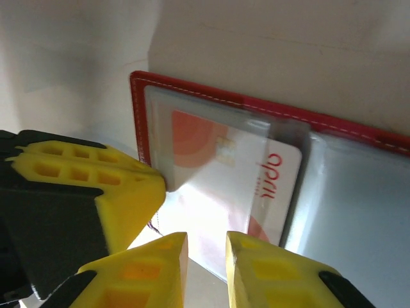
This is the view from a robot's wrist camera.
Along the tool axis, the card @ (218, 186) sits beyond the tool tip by 0.9 inches.
